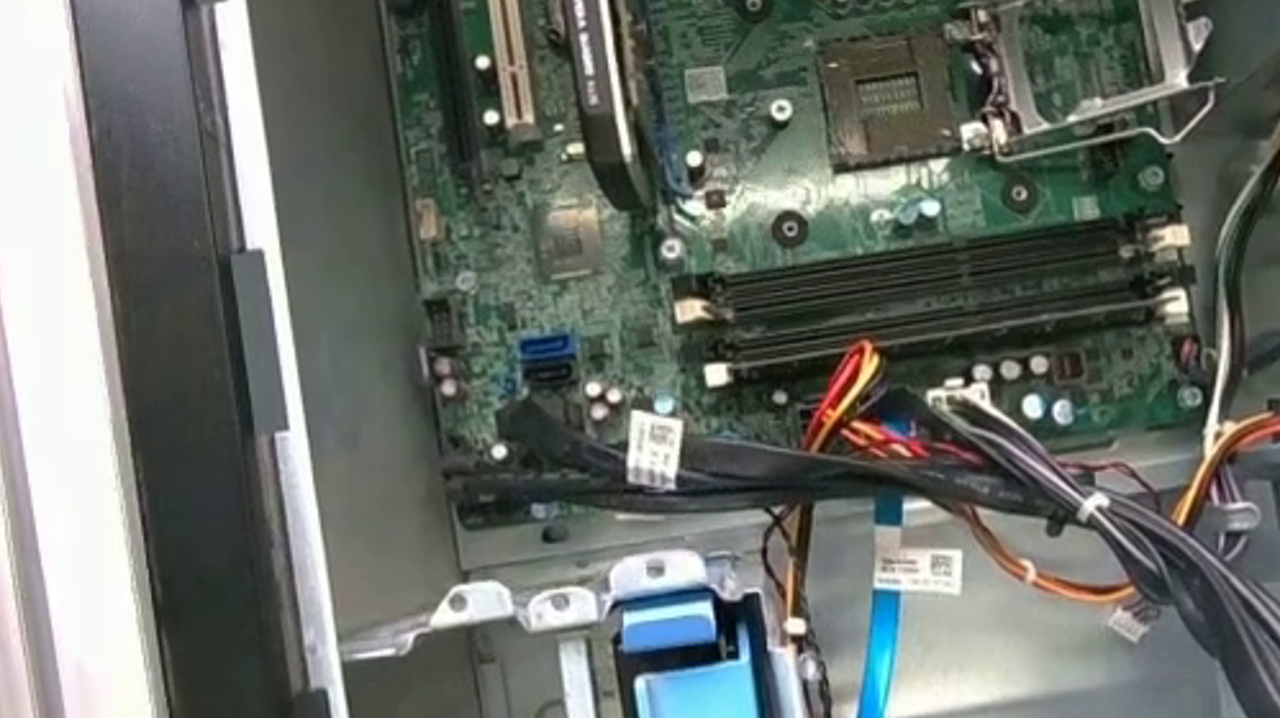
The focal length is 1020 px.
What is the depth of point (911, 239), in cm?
32.7
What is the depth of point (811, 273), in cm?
32.0
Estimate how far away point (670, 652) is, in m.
0.186
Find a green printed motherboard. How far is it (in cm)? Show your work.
Pixel: (757, 103)
Endpoints: (403, 152), (1160, 132)
Span in the image = √((1160 − 403)² + (152 − 132)²) = 757 px
Real span ≈ 23.8 cm
Distance from the camera = focal length × real span / span in the image = 1020 × 23.8 / 757 = 32.1 cm
